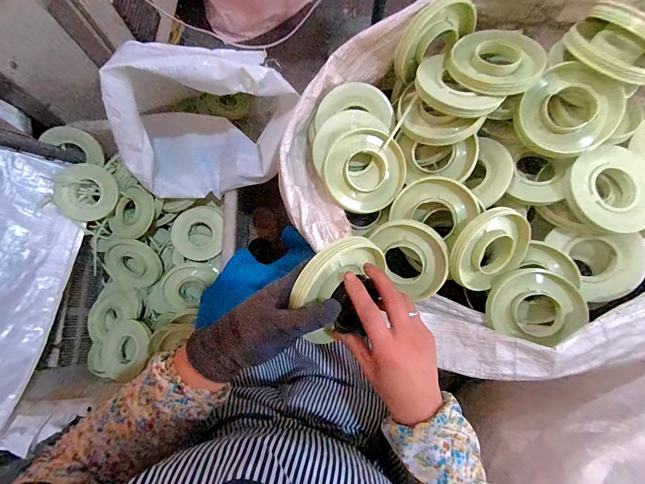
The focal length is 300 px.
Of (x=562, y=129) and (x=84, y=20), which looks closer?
(x=562, y=129)

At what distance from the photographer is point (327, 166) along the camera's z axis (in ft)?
1.569

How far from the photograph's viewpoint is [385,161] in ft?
1.579

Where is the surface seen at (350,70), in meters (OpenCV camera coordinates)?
(0.047, -0.286, 0.501)

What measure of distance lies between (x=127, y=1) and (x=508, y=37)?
89.5cm

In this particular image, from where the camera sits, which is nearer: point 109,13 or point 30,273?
point 30,273

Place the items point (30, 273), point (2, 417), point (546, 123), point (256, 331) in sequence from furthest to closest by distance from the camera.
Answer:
point (30, 273)
point (2, 417)
point (546, 123)
point (256, 331)

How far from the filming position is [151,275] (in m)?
0.747

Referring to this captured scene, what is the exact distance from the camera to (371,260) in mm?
362

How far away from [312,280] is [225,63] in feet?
1.396

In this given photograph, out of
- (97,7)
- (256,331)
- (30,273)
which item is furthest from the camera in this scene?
(97,7)

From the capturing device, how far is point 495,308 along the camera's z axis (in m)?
0.465

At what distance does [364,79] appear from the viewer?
0.515 m

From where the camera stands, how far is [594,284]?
0.485m

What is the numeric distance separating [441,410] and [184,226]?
67.9 cm

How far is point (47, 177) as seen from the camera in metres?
0.693

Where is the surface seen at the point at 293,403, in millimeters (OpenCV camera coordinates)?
(-40, 222, 412)

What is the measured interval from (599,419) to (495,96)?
428 millimetres

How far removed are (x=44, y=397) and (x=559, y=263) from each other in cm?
97.8

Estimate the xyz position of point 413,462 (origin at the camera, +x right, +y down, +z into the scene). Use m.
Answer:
(0.087, 0.209, 0.285)

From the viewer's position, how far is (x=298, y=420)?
405 mm

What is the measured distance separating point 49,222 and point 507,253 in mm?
929

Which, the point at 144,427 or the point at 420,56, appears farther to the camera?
the point at 420,56
